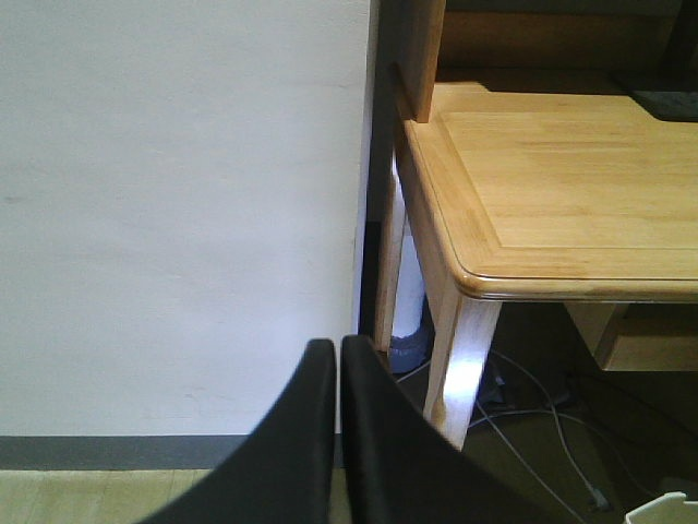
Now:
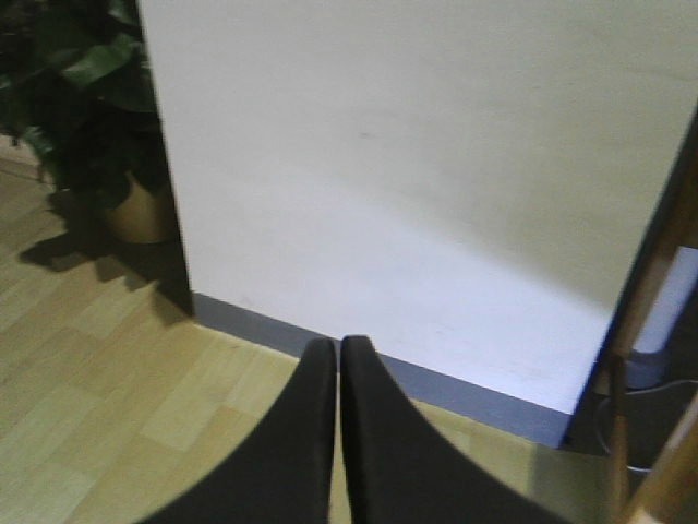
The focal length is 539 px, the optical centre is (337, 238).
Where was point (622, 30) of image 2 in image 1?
[265, 40]
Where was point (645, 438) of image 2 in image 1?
hidden
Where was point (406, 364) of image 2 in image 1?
[164, 438]
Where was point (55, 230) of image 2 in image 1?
out of view
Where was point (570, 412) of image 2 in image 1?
hidden
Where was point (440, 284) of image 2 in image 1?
[170, 346]
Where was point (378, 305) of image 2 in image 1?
[108, 386]
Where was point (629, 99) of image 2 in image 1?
[298, 116]
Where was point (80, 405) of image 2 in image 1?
out of view
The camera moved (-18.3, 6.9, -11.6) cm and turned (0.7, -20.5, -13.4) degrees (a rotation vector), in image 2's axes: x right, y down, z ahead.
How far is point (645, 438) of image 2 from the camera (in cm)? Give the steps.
Same point in image 1: hidden, so can't triangulate
Depth by eye ≈ 119.8 cm
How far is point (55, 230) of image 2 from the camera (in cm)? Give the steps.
Same point in image 1: out of view, so can't triangulate
Depth by eye ≈ 180.2 cm
